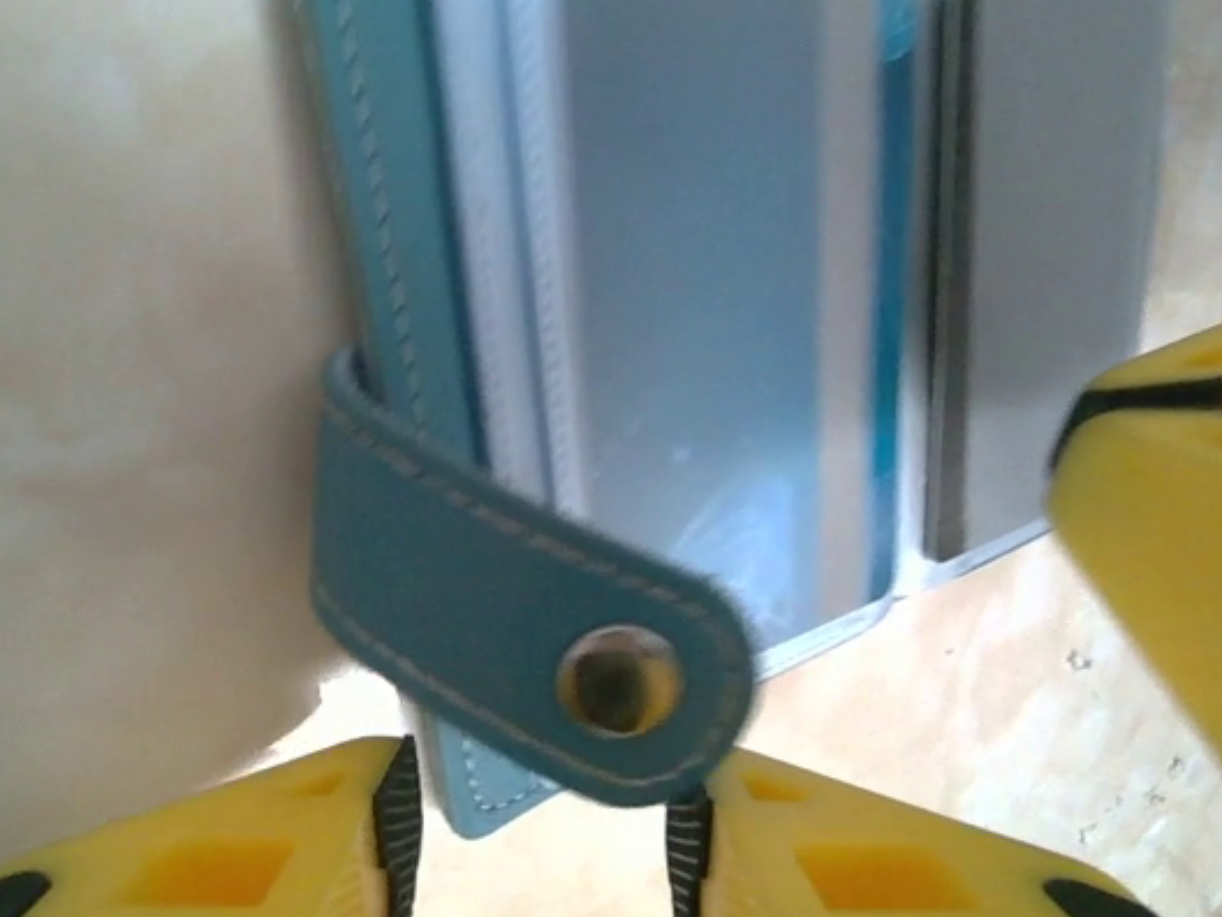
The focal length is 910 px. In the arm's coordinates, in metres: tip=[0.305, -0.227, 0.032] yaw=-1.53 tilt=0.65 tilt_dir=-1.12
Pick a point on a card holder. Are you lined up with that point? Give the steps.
Card holder: pixel (741, 207)
Where the gripper would land if it went straight down: (460, 715)
Offset right in the image: about 0.034 m
Offset up in the image: about 0.060 m
Image right, in the arm's axes = (cos(yaw), sin(yaw)) = (cos(-1.53), sin(-1.53)) = (0.041, -0.999)
Image up, in the arm's axes = (-sin(yaw), cos(yaw)) = (0.999, 0.041)
Move = offset right * image right + offset up * image up = 0.034 * (0.041, -0.999) + 0.060 * (0.999, 0.041) = (0.061, -0.032) m
New position = tip + move = (0.305, -0.227) + (0.061, -0.032) = (0.366, -0.259) m
Length of the move = sqrt(0.061^2 + (-0.032)^2) = 0.069 m
Lined up (within 0.02 m)? 0.069 >= 0.02, so no
